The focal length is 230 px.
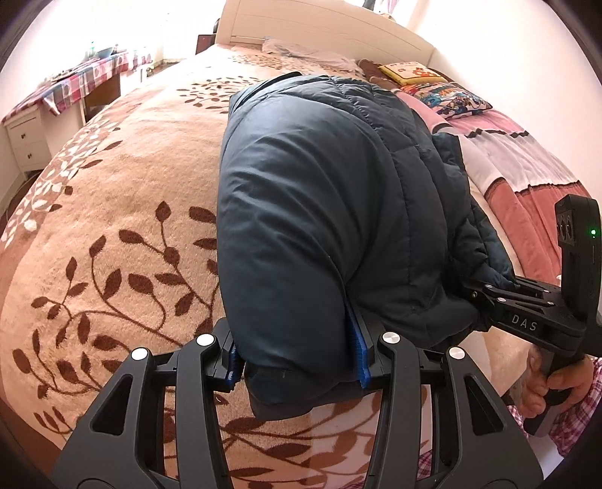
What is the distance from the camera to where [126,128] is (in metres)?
0.282

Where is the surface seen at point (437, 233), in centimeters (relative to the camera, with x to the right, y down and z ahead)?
(8.9, -0.5, 12.8)

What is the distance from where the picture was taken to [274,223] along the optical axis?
9.0 centimetres

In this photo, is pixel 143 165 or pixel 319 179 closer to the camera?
pixel 319 179

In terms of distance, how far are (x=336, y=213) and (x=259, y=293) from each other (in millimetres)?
49

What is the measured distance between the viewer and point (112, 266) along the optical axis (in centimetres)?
15.3

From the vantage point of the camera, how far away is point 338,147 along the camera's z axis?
10.8cm

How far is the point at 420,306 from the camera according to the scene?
12.7cm

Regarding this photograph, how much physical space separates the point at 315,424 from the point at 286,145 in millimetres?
178

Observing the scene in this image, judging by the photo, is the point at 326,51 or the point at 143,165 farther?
the point at 326,51

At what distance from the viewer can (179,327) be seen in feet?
0.478

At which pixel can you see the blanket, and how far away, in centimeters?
[113, 226], 17.7 centimeters

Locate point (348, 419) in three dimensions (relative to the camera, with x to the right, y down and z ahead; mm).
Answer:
(38, 134, 131)

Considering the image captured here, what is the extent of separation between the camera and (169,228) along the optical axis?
0.643 feet

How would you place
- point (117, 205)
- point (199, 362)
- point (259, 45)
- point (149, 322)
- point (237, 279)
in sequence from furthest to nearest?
point (259, 45) > point (117, 205) > point (149, 322) > point (237, 279) > point (199, 362)

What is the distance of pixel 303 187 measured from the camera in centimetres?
9.8

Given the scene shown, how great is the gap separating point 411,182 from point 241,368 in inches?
5.24

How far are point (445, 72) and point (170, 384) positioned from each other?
7.331 feet

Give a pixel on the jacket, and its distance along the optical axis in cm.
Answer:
(319, 211), 9.7 cm
